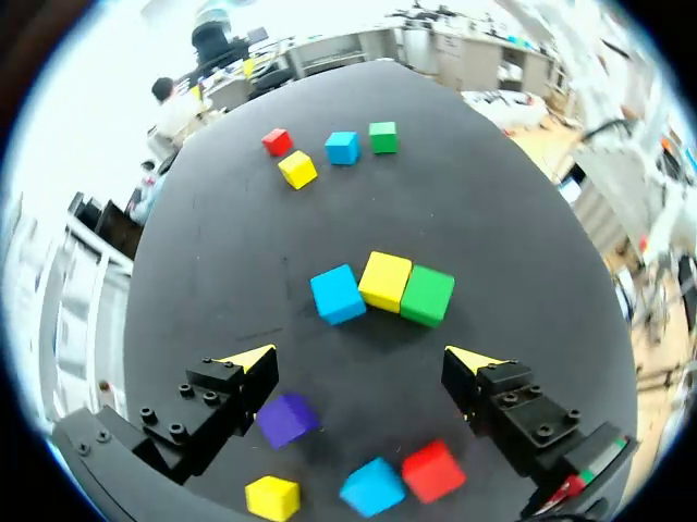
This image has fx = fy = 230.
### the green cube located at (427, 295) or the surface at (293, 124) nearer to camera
The green cube located at (427, 295)

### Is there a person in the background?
Yes, there is a person in the background on the left.

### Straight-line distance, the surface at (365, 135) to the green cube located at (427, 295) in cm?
Approximately 24.9 centimeters

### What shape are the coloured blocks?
The coloured blocks are cubes.

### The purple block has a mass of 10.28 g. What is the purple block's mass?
The purple block's mass is 10.28 g.

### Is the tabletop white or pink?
Black

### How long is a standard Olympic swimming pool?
50 metres

